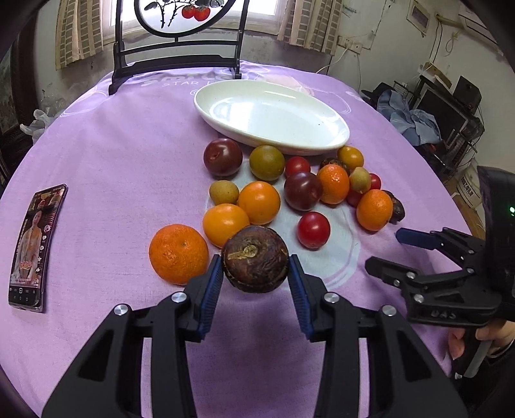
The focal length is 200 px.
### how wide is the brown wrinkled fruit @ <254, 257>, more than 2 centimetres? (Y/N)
Y

